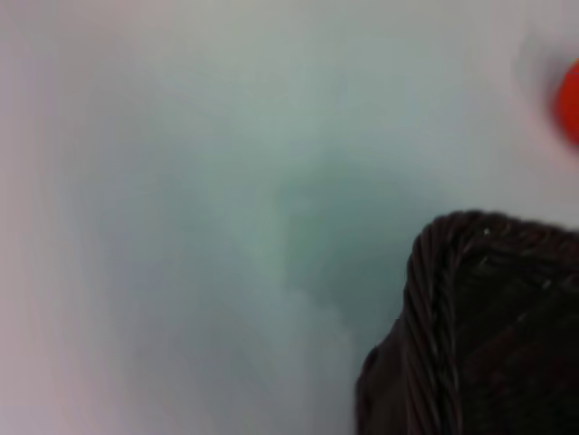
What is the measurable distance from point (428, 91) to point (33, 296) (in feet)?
0.89

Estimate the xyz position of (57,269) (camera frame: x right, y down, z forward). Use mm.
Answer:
(-107, 23, 262)

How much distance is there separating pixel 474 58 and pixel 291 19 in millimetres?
135

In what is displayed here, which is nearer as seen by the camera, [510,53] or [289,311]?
[289,311]

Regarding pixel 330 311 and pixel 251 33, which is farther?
pixel 251 33

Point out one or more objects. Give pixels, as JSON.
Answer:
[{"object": "orange", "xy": [570, 101]}]

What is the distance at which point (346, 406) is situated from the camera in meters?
0.27

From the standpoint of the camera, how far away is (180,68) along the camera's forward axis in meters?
0.33

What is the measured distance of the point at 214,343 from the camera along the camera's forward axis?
268mm

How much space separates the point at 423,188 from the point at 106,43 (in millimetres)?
206

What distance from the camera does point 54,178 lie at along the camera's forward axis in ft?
0.92

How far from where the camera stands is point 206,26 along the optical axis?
1.136 ft

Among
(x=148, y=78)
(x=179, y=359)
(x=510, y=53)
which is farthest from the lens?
(x=510, y=53)

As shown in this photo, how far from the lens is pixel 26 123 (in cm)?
28.9

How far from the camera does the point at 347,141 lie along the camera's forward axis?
339 millimetres

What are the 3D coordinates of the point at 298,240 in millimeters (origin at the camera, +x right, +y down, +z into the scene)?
(8, 11, 303)

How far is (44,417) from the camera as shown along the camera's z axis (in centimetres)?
23.6

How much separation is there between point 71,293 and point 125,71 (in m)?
0.13
